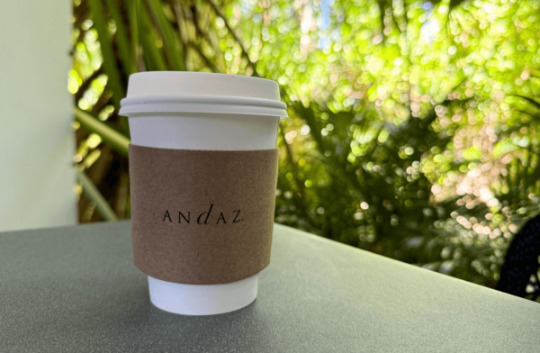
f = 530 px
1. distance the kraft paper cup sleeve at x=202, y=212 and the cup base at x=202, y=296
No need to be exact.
About 2 in apart.
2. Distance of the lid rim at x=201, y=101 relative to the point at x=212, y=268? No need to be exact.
Just about 4 in.
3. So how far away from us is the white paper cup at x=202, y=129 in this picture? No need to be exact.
The depth is 11 in.
